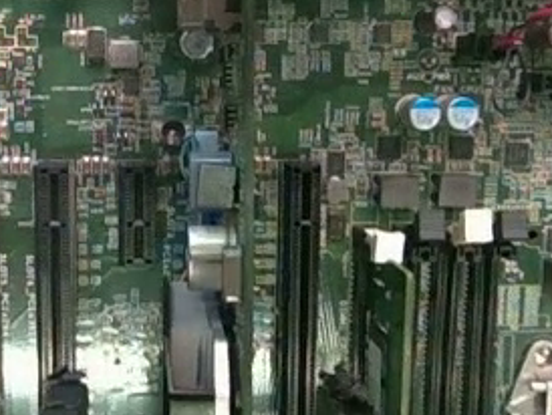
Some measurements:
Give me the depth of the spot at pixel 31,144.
It's roughly 19.2 centimetres from the lens.
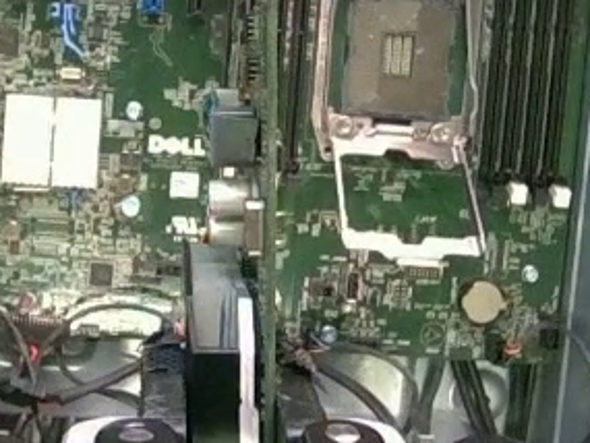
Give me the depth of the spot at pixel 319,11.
It's roughly 37.6 centimetres from the lens.
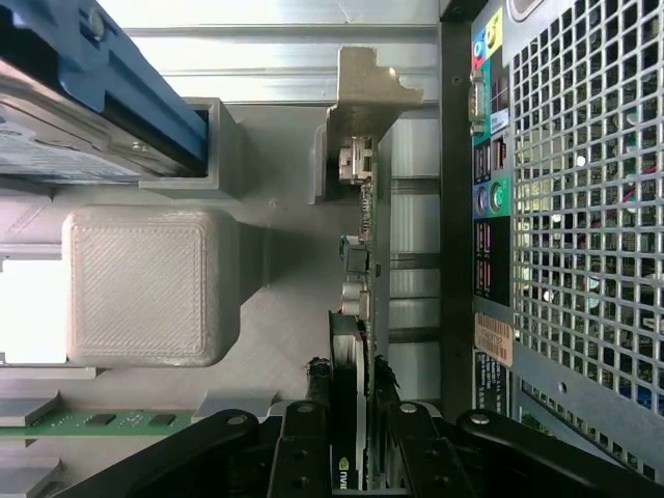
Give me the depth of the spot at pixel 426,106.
It's roughly 21.5 centimetres from the lens.
